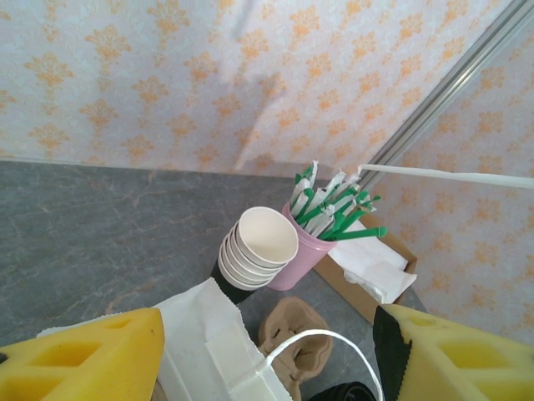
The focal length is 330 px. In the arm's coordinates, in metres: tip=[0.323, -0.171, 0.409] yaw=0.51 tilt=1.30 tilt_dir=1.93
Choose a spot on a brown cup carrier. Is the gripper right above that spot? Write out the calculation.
Brown cup carrier: at (303, 359)
Where the gripper would land: below the picture
Error right in the picture ≈ 0.238 m
Error up in the picture ≈ 0.144 m
Picture right, in the arm's axes = (cos(yaw), sin(yaw)) = (cos(0.51), sin(0.51)) = (0.873, 0.488)
Picture up, in the arm's axes = (-sin(yaw), cos(yaw)) = (-0.488, 0.873)
Move = error right × picture right + error up × picture up = 0.238 × (0.873, 0.488) + 0.144 × (-0.488, 0.873) = (0.138, 0.242) m
Target = tip + move = (0.323, -0.171) + (0.138, 0.242) = (0.461, 0.071) m
Distance to move = √(0.138² + 0.242²) = 0.279 m
Lined up (within 0.02 m)? 0.279 ≥ 0.02, so no
